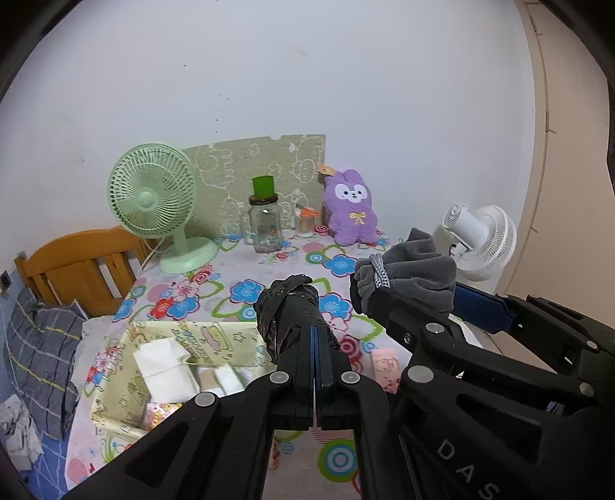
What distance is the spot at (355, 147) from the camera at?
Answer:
63.1 cm from the camera.
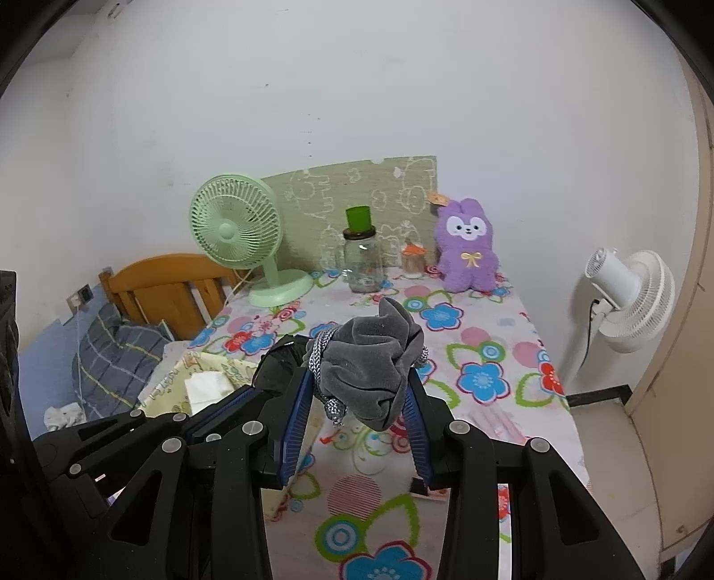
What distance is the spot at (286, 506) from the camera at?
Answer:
24.3 cm from the camera.
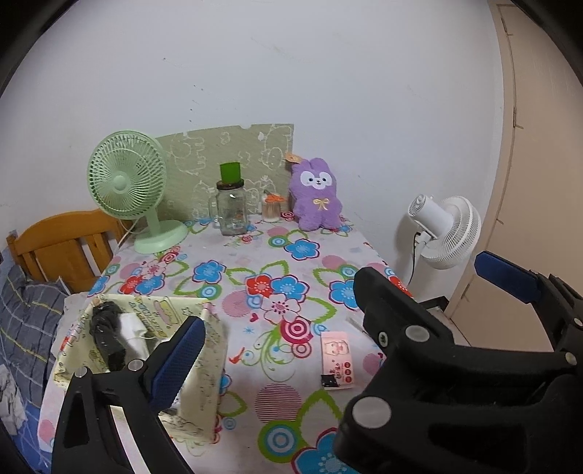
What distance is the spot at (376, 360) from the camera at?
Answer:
28.3 cm from the camera.
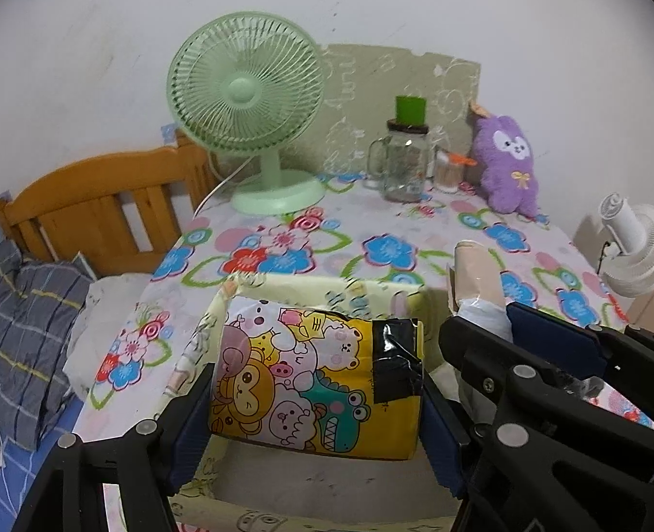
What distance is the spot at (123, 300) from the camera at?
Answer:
44.2 cm from the camera.
